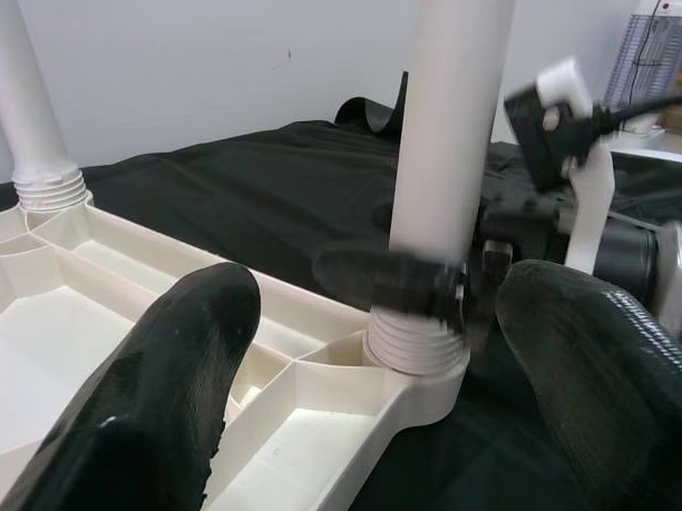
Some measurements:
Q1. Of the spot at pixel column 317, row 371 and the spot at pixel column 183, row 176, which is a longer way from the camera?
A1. spot at pixel column 183, row 176

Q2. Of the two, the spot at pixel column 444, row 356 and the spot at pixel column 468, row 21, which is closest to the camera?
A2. spot at pixel column 468, row 21

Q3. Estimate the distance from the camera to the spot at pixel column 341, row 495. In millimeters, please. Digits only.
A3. 179

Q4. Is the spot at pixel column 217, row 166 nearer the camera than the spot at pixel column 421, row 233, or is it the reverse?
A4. spot at pixel column 421, row 233

